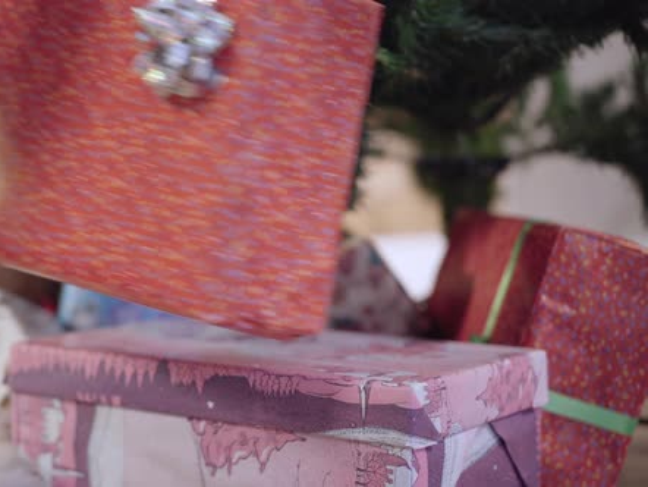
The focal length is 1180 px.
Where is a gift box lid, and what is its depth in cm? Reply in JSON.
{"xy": [289, 379], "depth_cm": 70.6}
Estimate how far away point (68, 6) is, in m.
0.70
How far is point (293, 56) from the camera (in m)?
0.64
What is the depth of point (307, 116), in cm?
63.9
